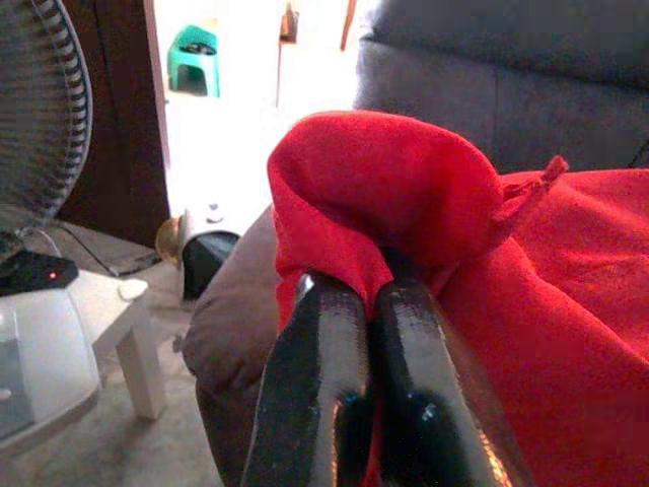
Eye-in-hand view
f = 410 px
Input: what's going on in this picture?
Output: a dark gripper is holding a bunched-up red cloth over a dark sofa, with a fan and a small white table off to the left and a bright doorway behind.
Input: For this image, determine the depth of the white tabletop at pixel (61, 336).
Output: The depth is 543mm.
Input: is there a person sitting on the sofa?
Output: no, nobody is sitting on the sofa.
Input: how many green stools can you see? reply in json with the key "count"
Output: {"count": 1}
